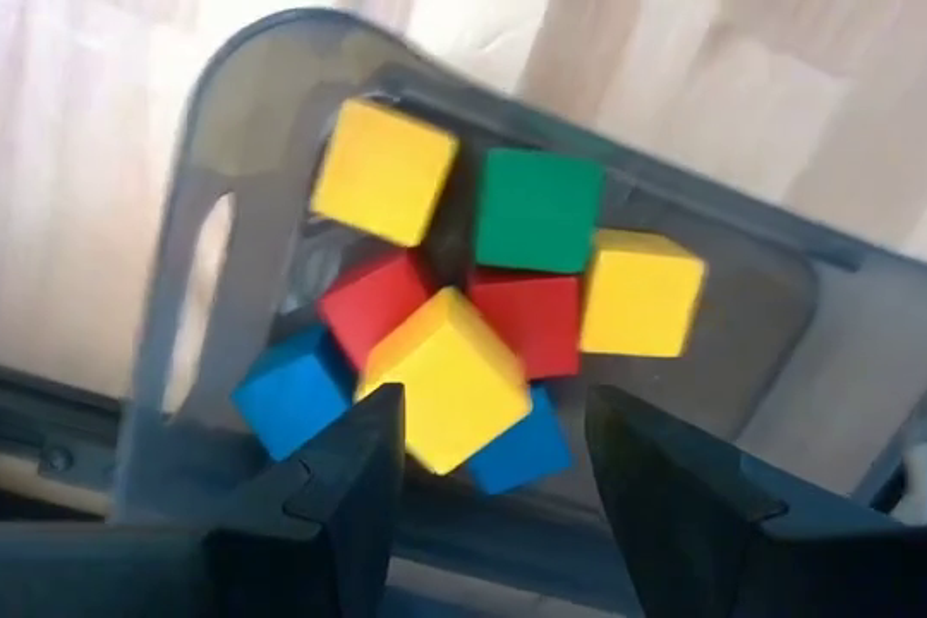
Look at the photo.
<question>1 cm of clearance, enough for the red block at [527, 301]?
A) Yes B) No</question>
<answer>B</answer>
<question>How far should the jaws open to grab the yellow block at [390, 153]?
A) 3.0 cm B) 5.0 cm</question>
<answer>A</answer>
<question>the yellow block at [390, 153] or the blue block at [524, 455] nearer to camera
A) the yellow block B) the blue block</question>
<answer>A</answer>
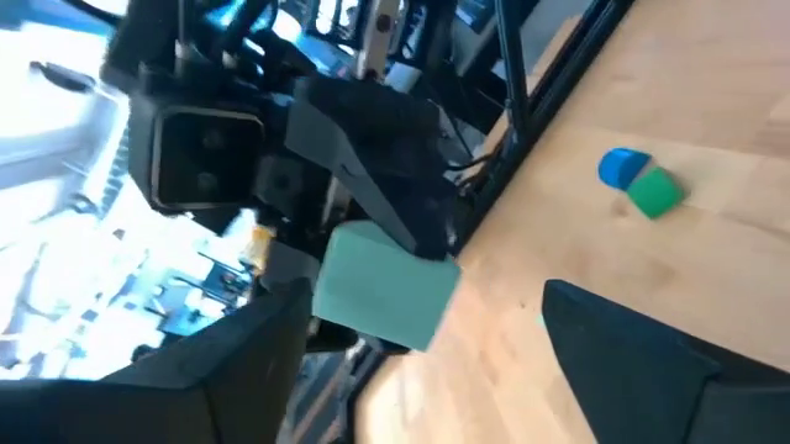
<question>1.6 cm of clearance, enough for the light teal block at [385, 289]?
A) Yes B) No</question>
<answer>B</answer>
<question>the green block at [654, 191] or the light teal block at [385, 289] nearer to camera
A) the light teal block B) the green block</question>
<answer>A</answer>
